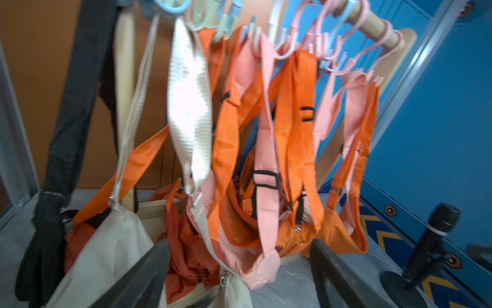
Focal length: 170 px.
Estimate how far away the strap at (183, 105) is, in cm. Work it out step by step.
Real size: about 5.1 cm
Endpoints: (167, 106), (211, 105)
Apparent size = sqrt((211 - 167)^2 + (106 - 105)^2) = 44 px
Distance from the camera = focal length * real size / apparent size = 170 * 5.1 / 44 = 19.7 cm
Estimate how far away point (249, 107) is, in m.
0.314
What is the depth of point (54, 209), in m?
0.183
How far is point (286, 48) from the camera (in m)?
0.263
